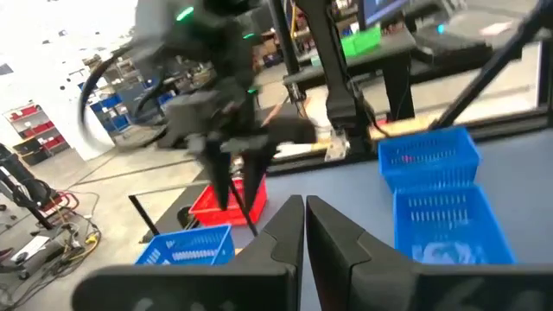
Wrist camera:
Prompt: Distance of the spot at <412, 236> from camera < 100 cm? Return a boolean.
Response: true

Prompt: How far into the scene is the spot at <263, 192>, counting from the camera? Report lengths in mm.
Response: 643 mm

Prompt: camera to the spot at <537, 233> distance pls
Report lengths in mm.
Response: 364 mm

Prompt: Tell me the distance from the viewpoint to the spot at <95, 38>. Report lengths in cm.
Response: 488.4 cm

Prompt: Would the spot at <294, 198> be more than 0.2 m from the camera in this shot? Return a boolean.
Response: false

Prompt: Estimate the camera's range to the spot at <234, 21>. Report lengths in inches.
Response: 11.7 in

